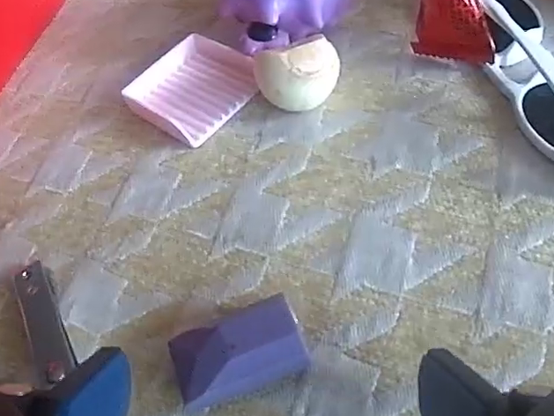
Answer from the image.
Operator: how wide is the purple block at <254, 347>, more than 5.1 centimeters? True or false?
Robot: False.
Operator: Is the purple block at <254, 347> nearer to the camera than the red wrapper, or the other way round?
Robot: purple block
